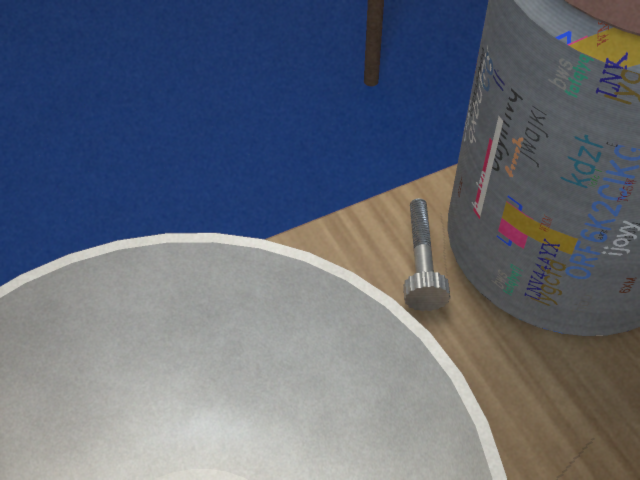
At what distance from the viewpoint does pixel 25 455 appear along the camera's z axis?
0.21 m

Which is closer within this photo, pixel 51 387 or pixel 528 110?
pixel 528 110

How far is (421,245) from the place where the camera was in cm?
26.3

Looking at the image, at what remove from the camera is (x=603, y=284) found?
0.23 m

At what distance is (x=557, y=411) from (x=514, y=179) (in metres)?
0.07

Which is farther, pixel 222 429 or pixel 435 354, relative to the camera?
pixel 222 429

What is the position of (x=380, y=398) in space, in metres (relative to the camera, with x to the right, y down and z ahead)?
(0.016, 0.041, 0.209)

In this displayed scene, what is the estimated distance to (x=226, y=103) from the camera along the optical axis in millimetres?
1489

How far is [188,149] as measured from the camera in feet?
4.65

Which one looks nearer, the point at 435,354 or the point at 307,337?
the point at 435,354

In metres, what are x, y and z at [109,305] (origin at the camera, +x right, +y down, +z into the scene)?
(-0.056, 0.017, 0.217)

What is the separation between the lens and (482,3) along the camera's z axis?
1.67 metres

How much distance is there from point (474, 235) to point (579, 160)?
5.6cm

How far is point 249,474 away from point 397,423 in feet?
0.15

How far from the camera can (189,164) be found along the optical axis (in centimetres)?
139.6

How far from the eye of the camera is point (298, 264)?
207mm

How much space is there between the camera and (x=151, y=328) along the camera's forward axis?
223 millimetres

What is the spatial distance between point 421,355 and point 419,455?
26mm

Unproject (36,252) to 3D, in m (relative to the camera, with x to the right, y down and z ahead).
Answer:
(-0.448, 0.020, 1.282)

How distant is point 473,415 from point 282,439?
2.58 inches

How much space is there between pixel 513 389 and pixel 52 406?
0.13 meters
